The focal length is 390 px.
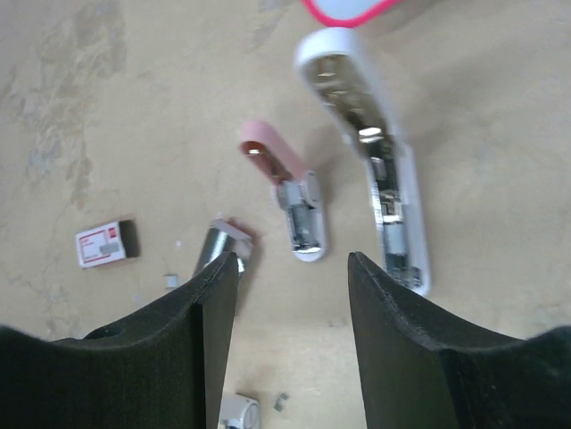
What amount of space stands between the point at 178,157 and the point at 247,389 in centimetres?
21.2

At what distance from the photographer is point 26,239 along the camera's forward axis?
1.576 ft

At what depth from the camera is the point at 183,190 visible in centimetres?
35.3

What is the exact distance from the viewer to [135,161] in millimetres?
381

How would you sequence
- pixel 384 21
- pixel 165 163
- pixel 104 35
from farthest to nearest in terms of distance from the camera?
pixel 104 35
pixel 165 163
pixel 384 21

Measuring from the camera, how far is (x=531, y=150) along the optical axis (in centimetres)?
22.3

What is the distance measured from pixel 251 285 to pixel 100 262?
17.0 cm

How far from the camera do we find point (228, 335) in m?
0.130

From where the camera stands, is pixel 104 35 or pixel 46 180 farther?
pixel 46 180

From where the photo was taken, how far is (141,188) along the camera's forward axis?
378 mm

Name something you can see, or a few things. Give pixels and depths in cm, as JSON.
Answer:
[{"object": "pink stapler", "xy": [290, 191], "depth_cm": 27.5}, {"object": "long white stapler", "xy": [374, 161], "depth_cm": 22.6}]

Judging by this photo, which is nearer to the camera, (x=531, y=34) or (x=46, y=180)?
(x=531, y=34)

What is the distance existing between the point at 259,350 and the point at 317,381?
5.5 centimetres

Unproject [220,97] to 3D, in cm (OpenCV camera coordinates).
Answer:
(-5.4, -9.8, 32.8)

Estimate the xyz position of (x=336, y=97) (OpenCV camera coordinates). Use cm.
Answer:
(2.4, -5.5, 18.4)

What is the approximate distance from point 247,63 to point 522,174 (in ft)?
0.709

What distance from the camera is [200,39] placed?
13.20 inches

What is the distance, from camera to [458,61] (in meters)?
0.239
